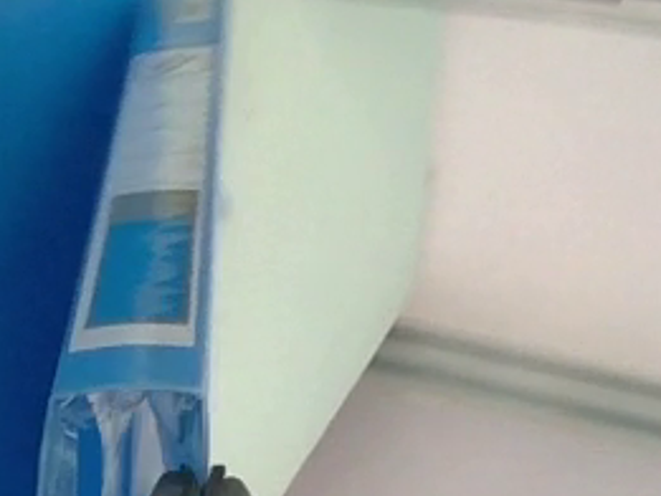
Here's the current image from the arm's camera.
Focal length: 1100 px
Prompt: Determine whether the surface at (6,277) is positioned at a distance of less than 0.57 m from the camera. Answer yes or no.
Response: yes

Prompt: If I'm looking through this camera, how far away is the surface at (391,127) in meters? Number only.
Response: 0.527

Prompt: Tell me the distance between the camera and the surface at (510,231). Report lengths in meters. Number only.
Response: 0.630

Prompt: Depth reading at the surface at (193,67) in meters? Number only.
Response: 0.216

